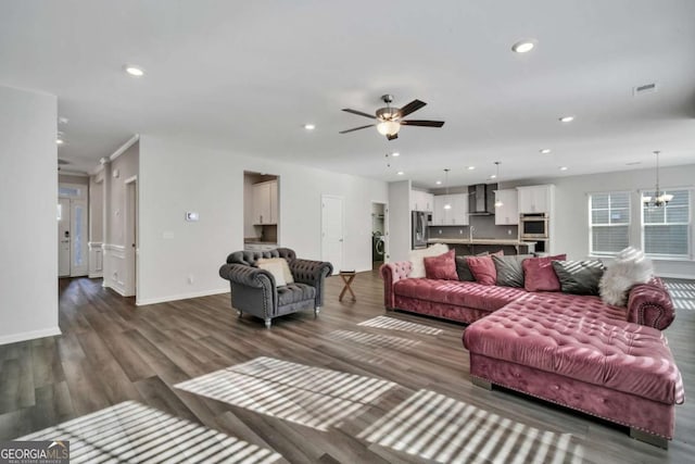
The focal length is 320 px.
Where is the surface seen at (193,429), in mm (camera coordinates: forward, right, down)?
(1941, -944, 1214)

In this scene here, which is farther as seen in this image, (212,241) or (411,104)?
(212,241)

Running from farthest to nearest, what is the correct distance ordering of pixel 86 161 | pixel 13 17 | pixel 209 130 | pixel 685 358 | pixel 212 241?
1. pixel 86 161
2. pixel 212 241
3. pixel 209 130
4. pixel 685 358
5. pixel 13 17

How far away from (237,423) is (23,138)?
153 inches

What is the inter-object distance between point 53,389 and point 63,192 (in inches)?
319

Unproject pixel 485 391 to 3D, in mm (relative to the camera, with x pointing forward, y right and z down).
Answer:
(2385, 1045, 1204)

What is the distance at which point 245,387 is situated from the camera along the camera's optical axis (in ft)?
8.06

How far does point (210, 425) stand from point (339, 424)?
0.81 m

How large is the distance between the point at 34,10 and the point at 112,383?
2746mm

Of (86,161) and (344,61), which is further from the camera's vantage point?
(86,161)

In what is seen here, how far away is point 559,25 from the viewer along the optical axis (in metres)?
2.31

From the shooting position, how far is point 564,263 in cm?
395

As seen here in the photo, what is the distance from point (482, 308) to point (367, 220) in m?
5.61

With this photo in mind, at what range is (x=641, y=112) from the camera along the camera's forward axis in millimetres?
4059

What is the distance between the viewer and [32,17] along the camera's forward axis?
2.23m

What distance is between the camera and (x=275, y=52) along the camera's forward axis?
2678 millimetres

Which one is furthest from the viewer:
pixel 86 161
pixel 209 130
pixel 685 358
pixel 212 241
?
pixel 86 161

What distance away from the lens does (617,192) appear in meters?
8.38

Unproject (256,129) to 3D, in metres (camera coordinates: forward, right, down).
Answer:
(4.75, -1.36, -1.53)

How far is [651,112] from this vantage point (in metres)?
4.06

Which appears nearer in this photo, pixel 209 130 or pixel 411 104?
pixel 411 104

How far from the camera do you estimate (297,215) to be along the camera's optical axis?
729cm

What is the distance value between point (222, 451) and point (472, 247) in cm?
830
